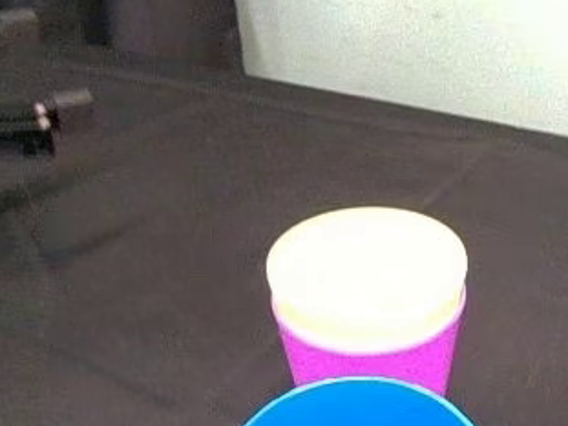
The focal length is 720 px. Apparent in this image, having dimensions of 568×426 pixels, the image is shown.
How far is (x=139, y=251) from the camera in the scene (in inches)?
17.05

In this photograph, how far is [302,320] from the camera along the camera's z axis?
0.213 m

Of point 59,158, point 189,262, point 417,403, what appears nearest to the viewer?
point 417,403

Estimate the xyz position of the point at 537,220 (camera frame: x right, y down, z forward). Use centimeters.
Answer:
(14.8, 0.5, 41.7)

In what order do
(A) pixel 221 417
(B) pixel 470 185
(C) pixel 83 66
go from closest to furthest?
(A) pixel 221 417 → (B) pixel 470 185 → (C) pixel 83 66

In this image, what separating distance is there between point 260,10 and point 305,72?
10.5cm

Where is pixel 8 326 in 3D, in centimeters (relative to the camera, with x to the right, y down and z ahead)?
(-14.4, 6.0, 37.8)

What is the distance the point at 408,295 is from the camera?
0.694 ft

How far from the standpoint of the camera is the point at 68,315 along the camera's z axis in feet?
1.255

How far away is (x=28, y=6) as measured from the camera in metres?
0.836

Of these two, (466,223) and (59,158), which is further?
(59,158)

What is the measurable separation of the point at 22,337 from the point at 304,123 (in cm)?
29.0

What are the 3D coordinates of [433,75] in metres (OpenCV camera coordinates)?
(0.180, -0.161, 0.883)

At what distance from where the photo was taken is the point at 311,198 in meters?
0.468

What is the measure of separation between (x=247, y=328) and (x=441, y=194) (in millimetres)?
168

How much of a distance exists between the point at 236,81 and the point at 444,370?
0.492 m

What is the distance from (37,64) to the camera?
78.1 centimetres

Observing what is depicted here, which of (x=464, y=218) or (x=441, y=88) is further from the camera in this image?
(x=441, y=88)

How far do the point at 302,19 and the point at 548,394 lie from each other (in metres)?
0.767

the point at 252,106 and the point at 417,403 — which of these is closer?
the point at 417,403

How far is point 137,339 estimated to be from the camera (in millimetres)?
357

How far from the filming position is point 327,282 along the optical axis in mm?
222
